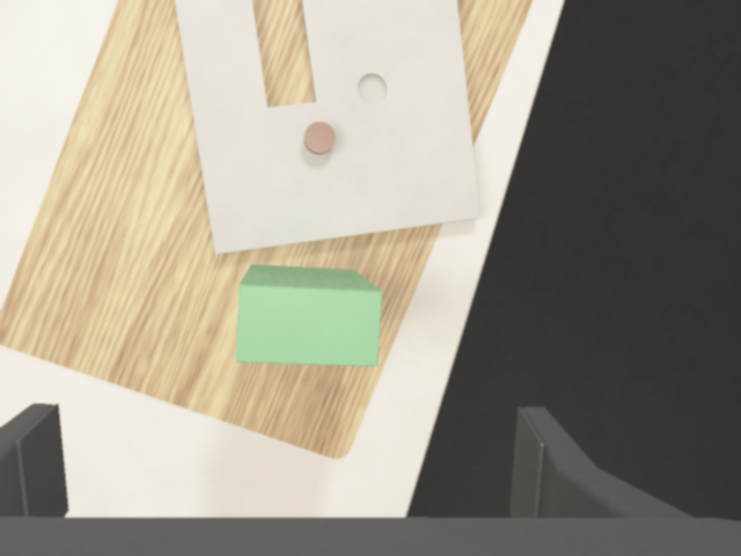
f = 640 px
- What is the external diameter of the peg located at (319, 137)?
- 0.023 m
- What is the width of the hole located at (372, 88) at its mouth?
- 0.022 m
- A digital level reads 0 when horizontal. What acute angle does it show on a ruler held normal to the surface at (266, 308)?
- 90°
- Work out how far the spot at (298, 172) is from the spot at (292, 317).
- 0.157 m
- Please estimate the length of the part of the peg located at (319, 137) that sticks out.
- 0.011 m
